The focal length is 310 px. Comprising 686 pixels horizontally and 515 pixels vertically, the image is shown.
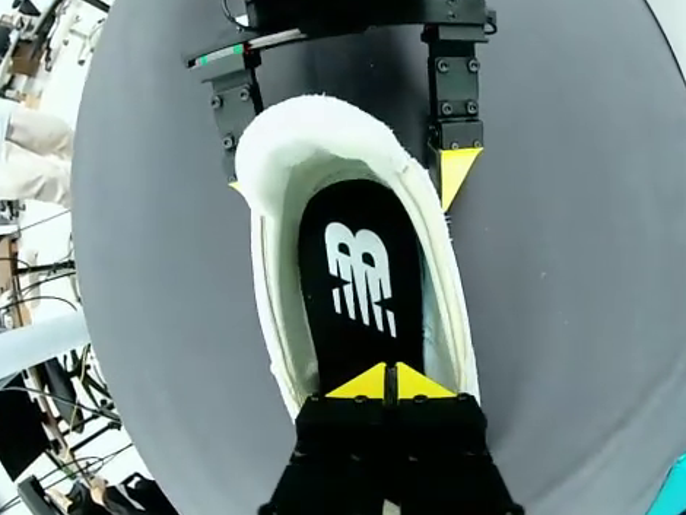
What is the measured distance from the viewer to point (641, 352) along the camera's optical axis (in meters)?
0.141

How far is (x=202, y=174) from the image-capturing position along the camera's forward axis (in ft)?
0.688

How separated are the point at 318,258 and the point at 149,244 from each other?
178mm

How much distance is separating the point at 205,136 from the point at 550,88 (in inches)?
9.88

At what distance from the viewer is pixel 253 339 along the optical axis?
21.0 cm

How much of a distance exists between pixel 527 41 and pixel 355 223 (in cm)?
17.8

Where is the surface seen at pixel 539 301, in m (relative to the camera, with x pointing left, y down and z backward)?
(-0.121, 0.028, -0.161)

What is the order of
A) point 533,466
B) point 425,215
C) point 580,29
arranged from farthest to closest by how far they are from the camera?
point 533,466, point 580,29, point 425,215

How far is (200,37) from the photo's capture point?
0.674 ft

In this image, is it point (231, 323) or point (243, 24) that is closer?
point (243, 24)

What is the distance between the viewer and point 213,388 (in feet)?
0.743

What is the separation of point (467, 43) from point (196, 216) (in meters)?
0.208

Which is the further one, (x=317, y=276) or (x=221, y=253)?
(x=221, y=253)

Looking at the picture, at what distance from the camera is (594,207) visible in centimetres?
14.6

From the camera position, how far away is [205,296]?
217mm

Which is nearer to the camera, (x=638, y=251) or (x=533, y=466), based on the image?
(x=638, y=251)

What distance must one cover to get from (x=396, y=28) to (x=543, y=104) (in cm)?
11.3

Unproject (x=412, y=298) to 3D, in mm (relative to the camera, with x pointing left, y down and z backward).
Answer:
(-33, 20, -142)

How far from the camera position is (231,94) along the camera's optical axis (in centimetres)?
11.7

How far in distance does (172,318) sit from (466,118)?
255 mm

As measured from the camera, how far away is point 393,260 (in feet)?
0.464

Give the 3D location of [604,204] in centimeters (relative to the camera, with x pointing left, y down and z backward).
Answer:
(-16.8, -3.5, -14.4)

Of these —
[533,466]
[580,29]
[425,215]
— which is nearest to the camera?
[425,215]
